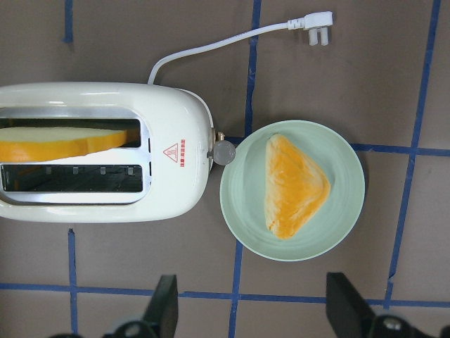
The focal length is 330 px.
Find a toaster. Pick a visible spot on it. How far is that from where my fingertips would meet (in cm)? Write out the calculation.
Where the fingertips would meet: pixel (250, 286), depth ≈ 16.0 cm
Toaster: pixel (150, 179), depth ≈ 30.5 cm
Ahead = object depth - fingertip depth = 30.5 - 16.0 = 14.5 cm
Right of the fingertips ≈ -8.2 cm
Down from the fingertips ≈ -4.8 cm
Distance = sqrt(ahead^2 + right^2 + down^2) = sqrt(14.5^2 + (-8.2)^2 + (-4.8)^2) = 17.3 cm
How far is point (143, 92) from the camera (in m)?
0.29
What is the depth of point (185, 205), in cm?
31.0
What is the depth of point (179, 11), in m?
0.42
